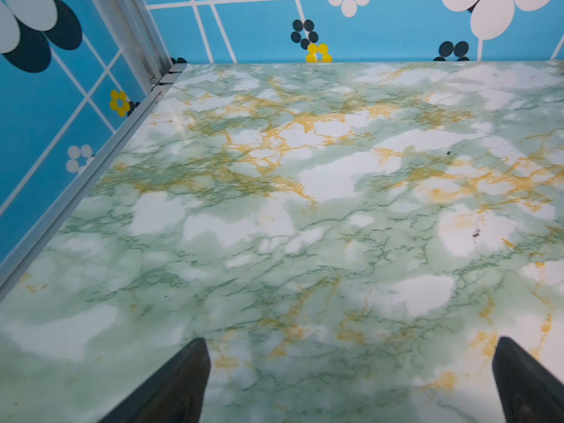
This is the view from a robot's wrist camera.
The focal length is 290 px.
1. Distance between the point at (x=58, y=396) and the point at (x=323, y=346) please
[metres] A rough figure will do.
0.14 metres
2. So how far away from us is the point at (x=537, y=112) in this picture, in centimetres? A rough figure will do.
24 centimetres
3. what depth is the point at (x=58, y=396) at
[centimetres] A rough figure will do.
20 centimetres
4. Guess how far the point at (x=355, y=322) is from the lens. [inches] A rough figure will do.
7 inches
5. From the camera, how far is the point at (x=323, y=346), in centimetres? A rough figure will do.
17 centimetres
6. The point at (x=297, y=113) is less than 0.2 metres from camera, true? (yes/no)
no
